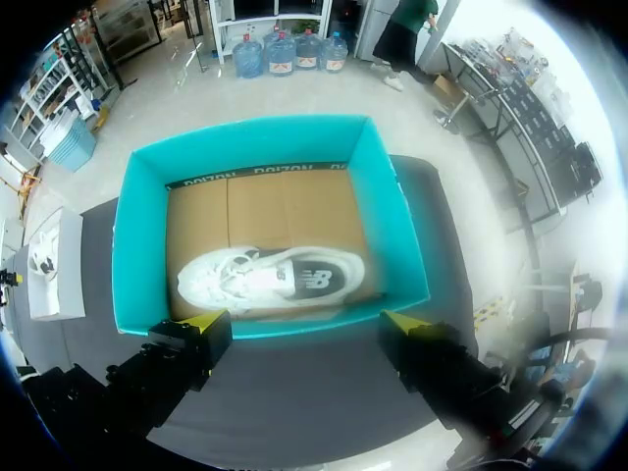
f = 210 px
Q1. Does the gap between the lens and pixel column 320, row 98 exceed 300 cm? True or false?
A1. false

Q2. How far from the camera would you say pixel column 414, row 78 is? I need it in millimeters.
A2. around 1843 mm

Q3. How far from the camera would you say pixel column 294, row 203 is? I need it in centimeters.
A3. around 39.2 cm

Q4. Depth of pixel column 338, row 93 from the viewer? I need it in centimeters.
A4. around 155.5 cm

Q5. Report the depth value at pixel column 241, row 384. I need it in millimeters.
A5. around 297 mm

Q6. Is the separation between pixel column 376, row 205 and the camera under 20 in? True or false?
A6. true

